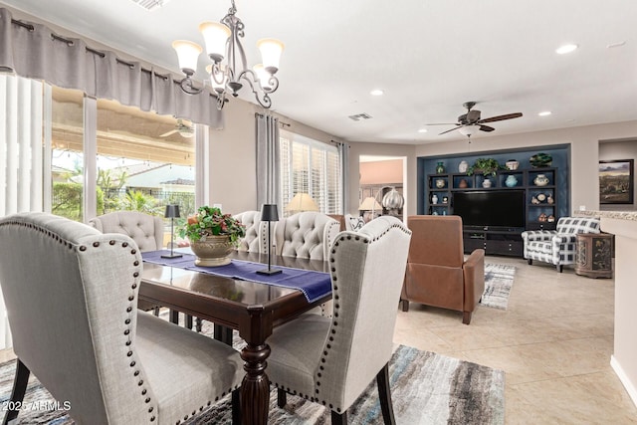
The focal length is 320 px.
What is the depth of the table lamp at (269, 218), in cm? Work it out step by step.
Endpoints: (274, 203), (269, 275)
True size: about 35.1 cm
Size in pixels = sqrt((274 - 269)^2 + (275 - 203)^2) = 72 px
Distance = focal length * true size / size in pixels = 320 * 35.1 / 72 = 156.0 cm
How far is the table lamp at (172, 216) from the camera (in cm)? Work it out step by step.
Endpoints: (171, 203), (171, 258)
True size: about 37.0 cm
Size in pixels = 258 - 203 = 55 px
Distance = focal length * true size / size in pixels = 320 * 37.0 / 55 = 215.3 cm
